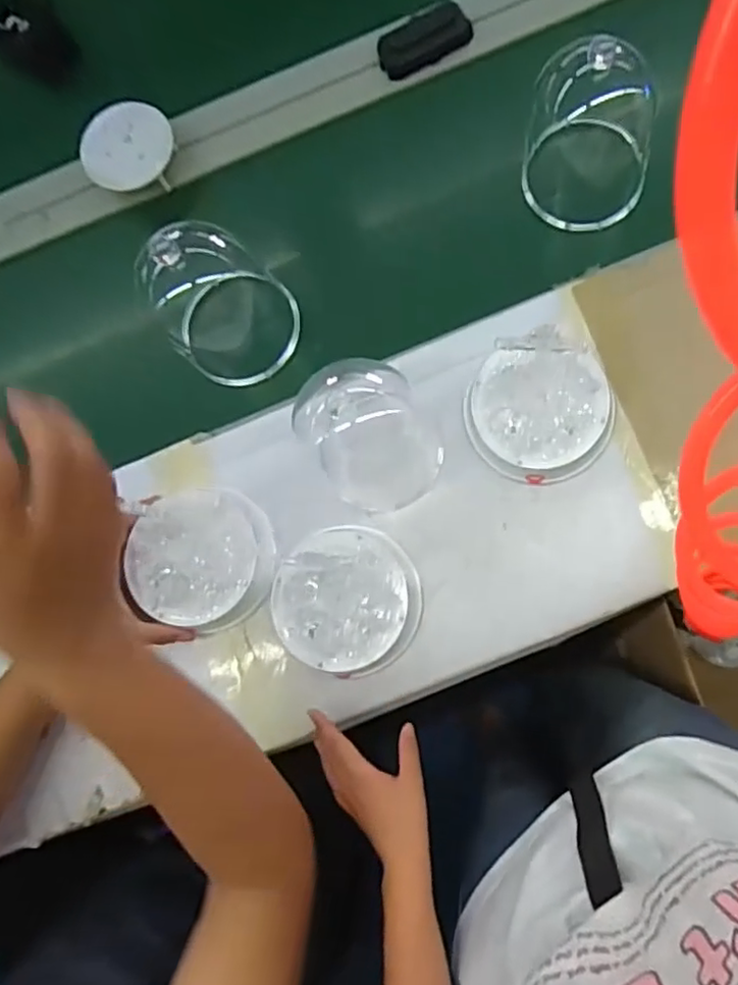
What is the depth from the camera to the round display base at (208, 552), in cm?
65.9
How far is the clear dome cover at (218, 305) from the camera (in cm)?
63.7
